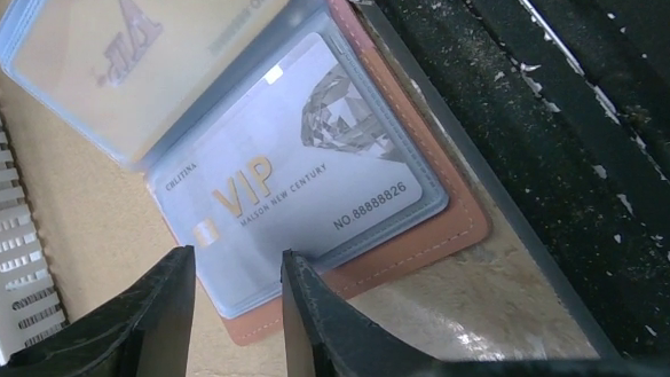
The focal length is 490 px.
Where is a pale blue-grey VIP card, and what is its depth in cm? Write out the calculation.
Location: (297, 172)
Opposite edges: (230, 98), (341, 265)
Apparent span = √((341 − 230)² + (265 − 98)²) = 201 px
Real span ≈ 6.1 cm
Depth = focal length × real span ÷ apparent span = 490 × 6.1 ÷ 201 = 14.9 cm
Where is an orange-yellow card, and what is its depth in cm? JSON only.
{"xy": [136, 17], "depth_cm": 14.8}
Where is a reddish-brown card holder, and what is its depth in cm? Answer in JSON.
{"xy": [428, 246], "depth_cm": 13.6}
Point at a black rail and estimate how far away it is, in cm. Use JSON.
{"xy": [572, 132], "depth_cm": 11.1}
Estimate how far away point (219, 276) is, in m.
0.172
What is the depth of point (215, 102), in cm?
15.8
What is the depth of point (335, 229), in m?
0.143
